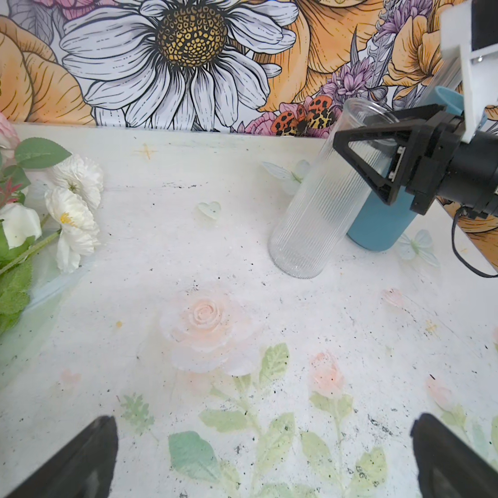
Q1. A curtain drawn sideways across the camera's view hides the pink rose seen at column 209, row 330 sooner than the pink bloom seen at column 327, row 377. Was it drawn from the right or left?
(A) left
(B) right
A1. (A)

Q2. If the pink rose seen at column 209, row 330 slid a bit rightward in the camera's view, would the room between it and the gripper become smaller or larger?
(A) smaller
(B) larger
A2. (A)

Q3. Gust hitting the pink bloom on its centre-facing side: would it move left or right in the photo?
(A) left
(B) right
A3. (B)

